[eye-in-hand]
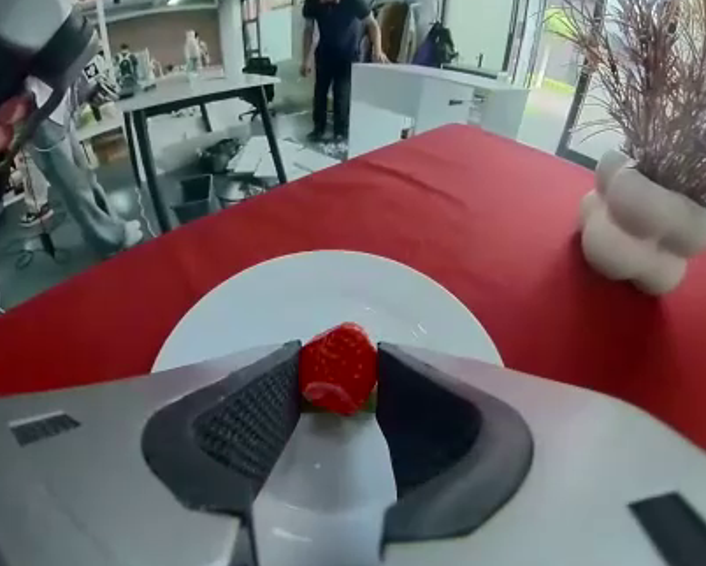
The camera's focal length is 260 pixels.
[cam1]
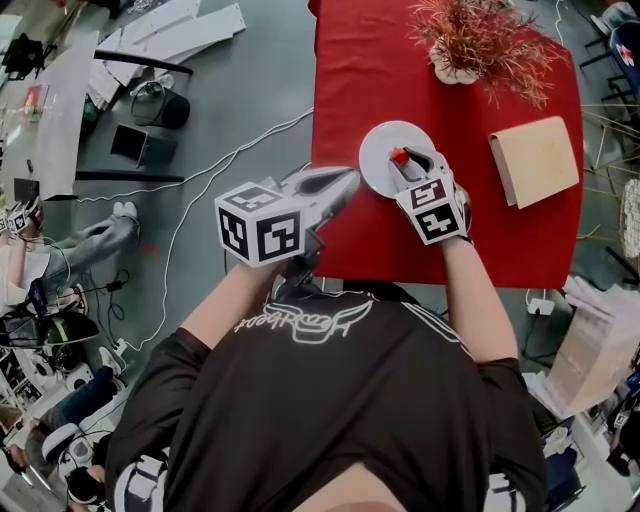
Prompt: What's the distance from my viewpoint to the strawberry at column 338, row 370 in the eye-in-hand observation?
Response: Around 11.5 centimetres.

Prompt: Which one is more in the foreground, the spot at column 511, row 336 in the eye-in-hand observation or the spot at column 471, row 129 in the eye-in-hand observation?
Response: That's the spot at column 511, row 336 in the eye-in-hand observation.

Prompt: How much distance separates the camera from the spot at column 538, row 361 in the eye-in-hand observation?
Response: The depth is 12.6 centimetres.

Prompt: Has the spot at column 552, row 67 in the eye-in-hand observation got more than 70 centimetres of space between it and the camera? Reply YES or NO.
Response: YES.

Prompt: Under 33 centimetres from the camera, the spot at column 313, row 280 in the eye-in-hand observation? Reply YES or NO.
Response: YES.

